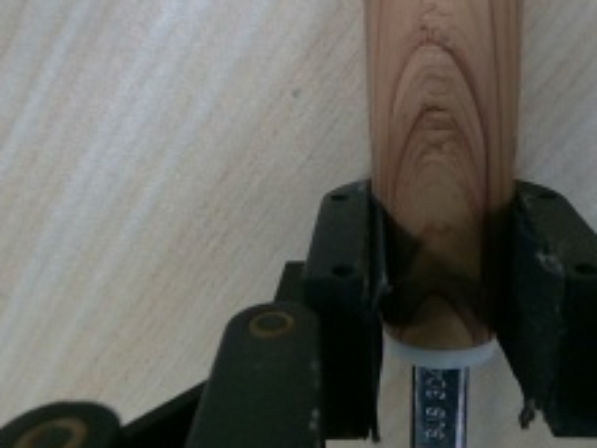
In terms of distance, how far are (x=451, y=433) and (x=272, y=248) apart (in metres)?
0.067

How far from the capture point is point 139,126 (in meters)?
0.149

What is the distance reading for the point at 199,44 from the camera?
0.139 meters

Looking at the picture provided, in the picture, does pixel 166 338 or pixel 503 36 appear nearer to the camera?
pixel 503 36

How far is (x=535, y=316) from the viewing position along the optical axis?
0.081 metres

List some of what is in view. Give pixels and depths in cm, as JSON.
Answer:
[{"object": "wooden handle", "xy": [440, 66], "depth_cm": 8.2}]

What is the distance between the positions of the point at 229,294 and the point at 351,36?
75 mm

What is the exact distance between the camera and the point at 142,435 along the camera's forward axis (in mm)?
69

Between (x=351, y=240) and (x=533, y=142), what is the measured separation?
67 millimetres

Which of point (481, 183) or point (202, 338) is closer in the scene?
point (481, 183)

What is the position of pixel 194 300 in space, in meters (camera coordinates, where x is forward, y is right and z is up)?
(0.166, -0.027, -0.020)

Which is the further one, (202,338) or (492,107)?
(202,338)

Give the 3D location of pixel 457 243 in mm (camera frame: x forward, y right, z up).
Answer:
(90, 25, -3)

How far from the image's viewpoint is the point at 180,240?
0.159 metres

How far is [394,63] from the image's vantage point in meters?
0.085

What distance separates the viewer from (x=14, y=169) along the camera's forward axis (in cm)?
15.9

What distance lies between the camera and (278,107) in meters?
0.142

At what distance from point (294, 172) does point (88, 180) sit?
5.3cm
